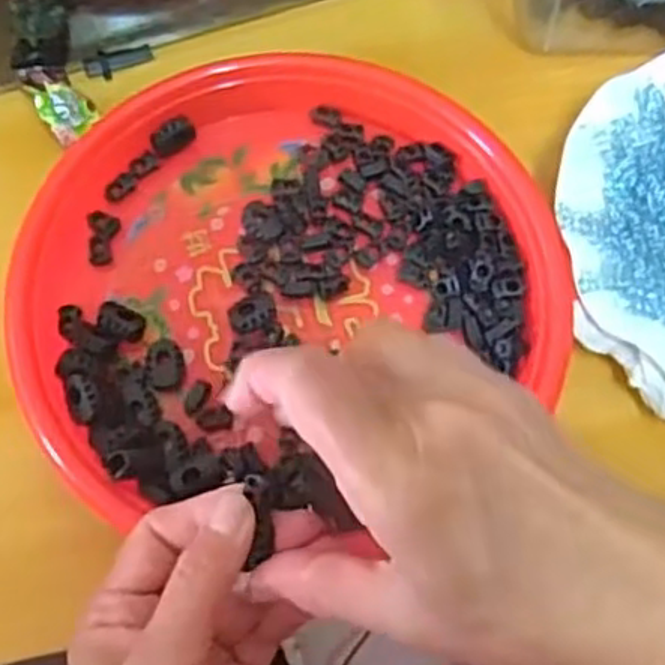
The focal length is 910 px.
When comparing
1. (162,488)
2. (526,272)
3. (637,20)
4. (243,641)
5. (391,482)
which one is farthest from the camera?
(637,20)

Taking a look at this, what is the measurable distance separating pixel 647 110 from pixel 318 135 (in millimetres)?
160

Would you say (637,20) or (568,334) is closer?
(568,334)

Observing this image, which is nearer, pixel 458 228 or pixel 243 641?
pixel 243 641

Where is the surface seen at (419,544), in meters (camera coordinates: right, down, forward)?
(0.023, 0.056, 0.247)

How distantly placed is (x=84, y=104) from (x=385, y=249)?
6.65 inches

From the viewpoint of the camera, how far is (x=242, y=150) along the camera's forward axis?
17.71 inches

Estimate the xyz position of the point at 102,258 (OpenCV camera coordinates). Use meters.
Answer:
(-0.108, -0.035, 0.423)

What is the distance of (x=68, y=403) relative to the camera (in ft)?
1.26

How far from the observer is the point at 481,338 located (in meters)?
0.41

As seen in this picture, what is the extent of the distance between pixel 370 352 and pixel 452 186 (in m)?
0.18

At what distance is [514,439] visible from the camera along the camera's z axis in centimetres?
25.6

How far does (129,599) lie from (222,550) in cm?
4.5

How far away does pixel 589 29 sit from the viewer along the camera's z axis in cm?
48.9

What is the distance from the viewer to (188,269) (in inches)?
16.66

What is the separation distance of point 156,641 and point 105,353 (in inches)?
5.73

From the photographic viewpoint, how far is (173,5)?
0.45m

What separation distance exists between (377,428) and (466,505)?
3.1 cm

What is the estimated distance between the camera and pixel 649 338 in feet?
1.31

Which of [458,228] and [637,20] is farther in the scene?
[637,20]

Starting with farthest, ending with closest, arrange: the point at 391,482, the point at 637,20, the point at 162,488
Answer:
the point at 637,20 → the point at 162,488 → the point at 391,482

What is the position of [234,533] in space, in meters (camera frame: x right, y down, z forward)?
(-0.032, 0.066, 0.301)

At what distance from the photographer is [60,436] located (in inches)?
14.73
